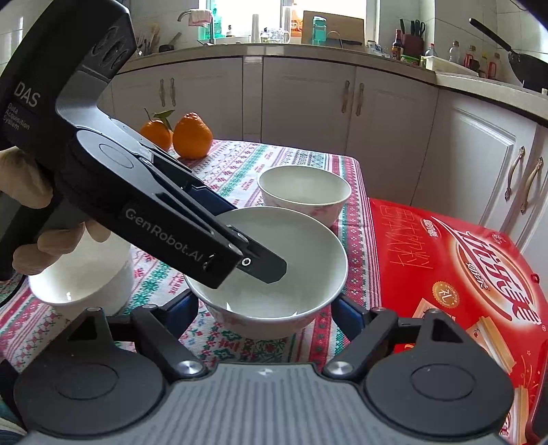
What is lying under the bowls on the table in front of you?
a patterned cloth
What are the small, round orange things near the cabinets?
small pumpkins
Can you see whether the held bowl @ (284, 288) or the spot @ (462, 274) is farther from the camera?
The spot @ (462, 274)
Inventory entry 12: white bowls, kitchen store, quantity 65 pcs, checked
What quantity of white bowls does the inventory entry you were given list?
65 pcs
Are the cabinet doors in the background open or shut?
The cabinet doors are shut.
